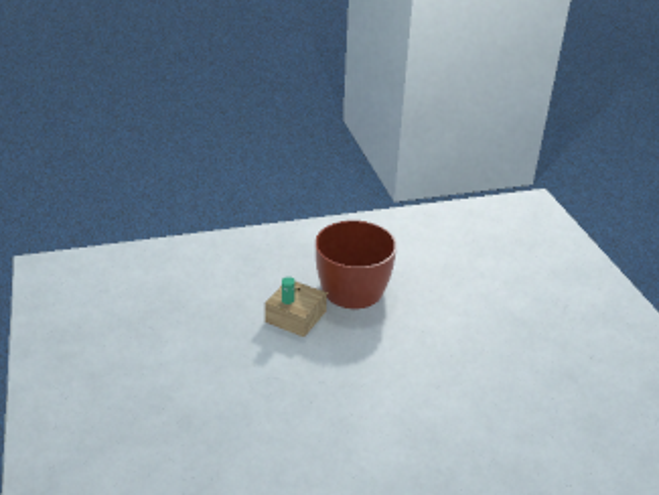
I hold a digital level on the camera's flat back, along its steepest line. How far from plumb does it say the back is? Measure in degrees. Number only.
36

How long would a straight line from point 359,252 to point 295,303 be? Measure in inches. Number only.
6.2

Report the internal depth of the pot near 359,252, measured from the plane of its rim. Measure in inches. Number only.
3.0

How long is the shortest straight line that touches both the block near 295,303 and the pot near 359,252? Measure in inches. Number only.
0.4

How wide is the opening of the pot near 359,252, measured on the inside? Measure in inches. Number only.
4.3

